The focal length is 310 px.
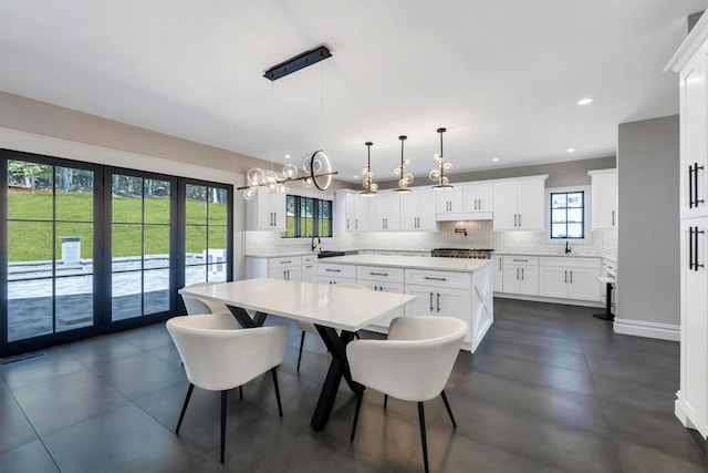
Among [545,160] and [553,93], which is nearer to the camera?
[553,93]

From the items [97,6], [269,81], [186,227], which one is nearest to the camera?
[97,6]

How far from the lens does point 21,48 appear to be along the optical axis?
7.64 ft

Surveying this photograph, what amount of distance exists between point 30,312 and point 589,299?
25.1ft

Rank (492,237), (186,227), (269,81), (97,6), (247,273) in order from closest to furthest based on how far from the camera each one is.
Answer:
1. (97,6)
2. (269,81)
3. (186,227)
4. (247,273)
5. (492,237)

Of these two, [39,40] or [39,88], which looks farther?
[39,88]

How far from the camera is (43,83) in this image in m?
2.88

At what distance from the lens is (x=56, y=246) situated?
3418 millimetres

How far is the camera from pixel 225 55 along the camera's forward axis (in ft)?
7.98

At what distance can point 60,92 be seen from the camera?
10.1 feet

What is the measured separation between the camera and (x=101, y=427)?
198 centimetres

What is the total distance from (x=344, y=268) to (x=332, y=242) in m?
3.57

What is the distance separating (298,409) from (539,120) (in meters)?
4.10

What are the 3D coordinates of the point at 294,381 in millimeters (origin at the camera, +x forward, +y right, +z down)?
(2594, -499, 1221)

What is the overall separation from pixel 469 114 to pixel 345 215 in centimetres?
433

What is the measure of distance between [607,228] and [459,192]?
8.46 feet

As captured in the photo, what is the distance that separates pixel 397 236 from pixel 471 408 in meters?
5.82

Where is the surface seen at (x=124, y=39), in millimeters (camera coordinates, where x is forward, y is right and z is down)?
(2209, -1647, -1413)

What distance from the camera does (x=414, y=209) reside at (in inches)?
286

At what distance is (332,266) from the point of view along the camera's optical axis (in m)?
4.17

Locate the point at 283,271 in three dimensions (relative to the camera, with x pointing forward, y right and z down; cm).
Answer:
(549, -125, 63)

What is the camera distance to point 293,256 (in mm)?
5719

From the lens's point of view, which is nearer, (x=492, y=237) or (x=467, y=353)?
(x=467, y=353)
